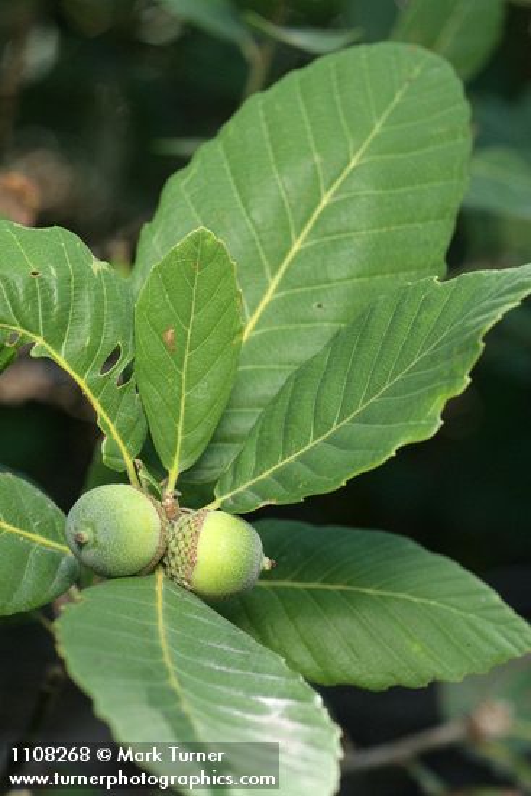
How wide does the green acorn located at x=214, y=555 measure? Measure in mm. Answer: 20 millimetres
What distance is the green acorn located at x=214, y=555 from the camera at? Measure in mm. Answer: 427 millimetres
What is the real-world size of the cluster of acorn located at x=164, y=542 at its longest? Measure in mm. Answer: 49 millimetres
